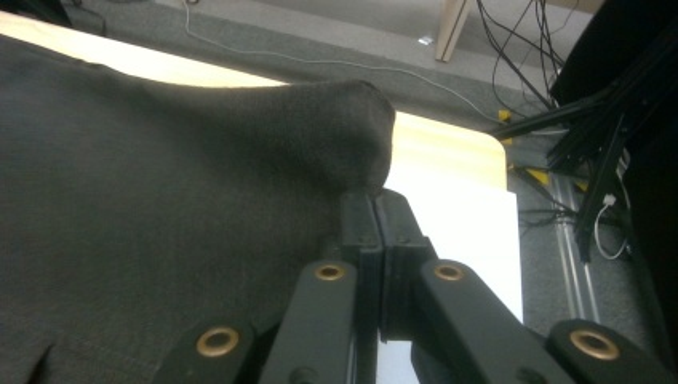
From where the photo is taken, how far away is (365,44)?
5.431ft

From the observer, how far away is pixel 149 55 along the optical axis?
1.406ft

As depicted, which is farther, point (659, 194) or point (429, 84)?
point (429, 84)

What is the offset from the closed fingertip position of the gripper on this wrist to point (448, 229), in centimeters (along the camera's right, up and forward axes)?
(9.1, -2.8, 20.3)

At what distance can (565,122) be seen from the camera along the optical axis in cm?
118.6

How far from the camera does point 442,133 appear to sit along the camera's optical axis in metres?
0.40

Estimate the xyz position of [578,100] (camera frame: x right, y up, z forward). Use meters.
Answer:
(0.871, 0.334, 1.254)

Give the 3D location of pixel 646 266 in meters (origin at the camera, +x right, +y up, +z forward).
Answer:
(0.898, -0.217, 1.005)

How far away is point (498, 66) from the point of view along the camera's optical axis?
5.453ft

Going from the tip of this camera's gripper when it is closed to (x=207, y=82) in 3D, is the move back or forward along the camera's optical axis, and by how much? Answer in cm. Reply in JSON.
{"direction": "forward", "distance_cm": 30.1}

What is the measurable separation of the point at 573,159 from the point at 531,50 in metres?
0.85

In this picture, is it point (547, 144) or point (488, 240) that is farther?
point (547, 144)

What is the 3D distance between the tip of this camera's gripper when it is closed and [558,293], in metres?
1.11

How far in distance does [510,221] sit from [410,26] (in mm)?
1717

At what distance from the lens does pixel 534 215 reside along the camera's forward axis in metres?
1.12

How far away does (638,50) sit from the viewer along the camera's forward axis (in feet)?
3.42

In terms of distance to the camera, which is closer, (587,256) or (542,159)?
(587,256)

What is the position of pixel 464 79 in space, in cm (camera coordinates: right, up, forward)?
(57.5, 51.4, 158.1)

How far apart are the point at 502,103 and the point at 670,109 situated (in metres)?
0.56

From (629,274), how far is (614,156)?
36.2 centimetres

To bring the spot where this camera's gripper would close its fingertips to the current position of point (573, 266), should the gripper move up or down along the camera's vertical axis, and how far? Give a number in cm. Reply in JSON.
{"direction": "down", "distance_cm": 21.8}

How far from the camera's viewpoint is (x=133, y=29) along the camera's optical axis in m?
1.54

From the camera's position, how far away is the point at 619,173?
3.820ft

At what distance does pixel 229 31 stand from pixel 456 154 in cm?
152.5

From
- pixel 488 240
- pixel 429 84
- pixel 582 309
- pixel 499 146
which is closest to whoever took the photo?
pixel 488 240

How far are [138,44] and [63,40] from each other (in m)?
1.28

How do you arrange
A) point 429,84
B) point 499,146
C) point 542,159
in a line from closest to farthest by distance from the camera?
1. point 499,146
2. point 542,159
3. point 429,84
